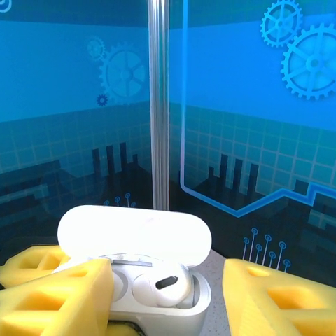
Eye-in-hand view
**Question:** Tell me which of the surface at (79, 135) and the glossy white earbud at pixel (161, 283) sits nearer to the lens.
(1) the surface at (79, 135) (2) the glossy white earbud at pixel (161, 283)
**Answer:** 2

**Question:** Tell me which of the metal frame post at pixel (158, 98) and the surface at (229, 279) sits nearer to the lens.
(1) the metal frame post at pixel (158, 98) (2) the surface at (229, 279)
**Answer:** 2

**Question:** Tell me which of the surface at (145, 70) and the surface at (220, 60) sits nearer to the lens.
(1) the surface at (220, 60) (2) the surface at (145, 70)
**Answer:** 1

**Question:** Tell me which of the surface at (44, 118) and the surface at (113, 242) sits nearer to the lens.
(1) the surface at (44, 118) (2) the surface at (113, 242)
**Answer:** 2

**Question:** So how far is the surface at (44, 118) from the glossy white earbud at pixel (161, 283)?
(1) 8.7 cm (2) 16.7 cm (3) 61.3 cm (4) 32.0 cm
**Answer:** 3

